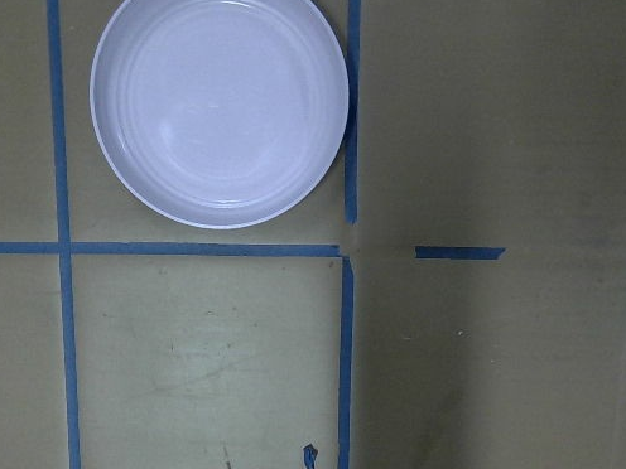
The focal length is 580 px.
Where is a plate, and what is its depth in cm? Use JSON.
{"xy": [221, 82], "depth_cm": 46.4}
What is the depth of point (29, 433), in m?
0.522
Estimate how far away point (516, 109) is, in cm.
46.9
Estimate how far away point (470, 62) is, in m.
0.464
